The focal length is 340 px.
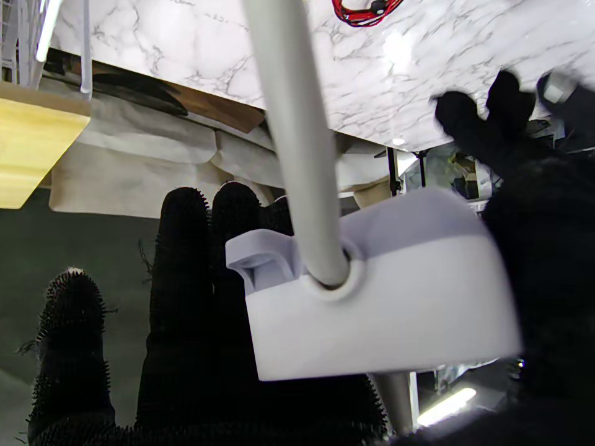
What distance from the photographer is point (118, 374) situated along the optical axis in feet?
1.846

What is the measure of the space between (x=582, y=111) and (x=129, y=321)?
66.0cm

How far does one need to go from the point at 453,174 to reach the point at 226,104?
8.159 ft

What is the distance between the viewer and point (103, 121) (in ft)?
2.154

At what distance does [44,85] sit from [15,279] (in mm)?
369

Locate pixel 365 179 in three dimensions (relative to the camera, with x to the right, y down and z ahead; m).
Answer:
(0.267, -0.175, 1.415)

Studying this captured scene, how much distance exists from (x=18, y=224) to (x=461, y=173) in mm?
3174

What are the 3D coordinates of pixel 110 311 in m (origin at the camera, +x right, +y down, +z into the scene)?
(-0.343, 0.163, 0.579)

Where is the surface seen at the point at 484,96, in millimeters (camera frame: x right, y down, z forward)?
(312, -214, 623)

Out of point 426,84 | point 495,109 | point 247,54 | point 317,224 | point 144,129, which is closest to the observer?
point 317,224

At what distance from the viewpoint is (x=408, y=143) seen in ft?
2.808

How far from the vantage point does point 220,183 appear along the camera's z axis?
86.0cm

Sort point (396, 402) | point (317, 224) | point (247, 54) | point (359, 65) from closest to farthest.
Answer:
point (317, 224), point (247, 54), point (359, 65), point (396, 402)

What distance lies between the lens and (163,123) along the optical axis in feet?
2.513

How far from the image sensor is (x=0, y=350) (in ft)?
1.485

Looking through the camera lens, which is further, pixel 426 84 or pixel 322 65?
pixel 426 84

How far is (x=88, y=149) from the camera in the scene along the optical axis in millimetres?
626

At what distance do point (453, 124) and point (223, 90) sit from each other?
35.3cm

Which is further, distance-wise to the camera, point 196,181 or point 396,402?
point 396,402

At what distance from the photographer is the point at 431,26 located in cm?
40.8

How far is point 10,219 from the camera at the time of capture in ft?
1.644

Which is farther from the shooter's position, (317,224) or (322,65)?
(322,65)

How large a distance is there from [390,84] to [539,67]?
208 millimetres
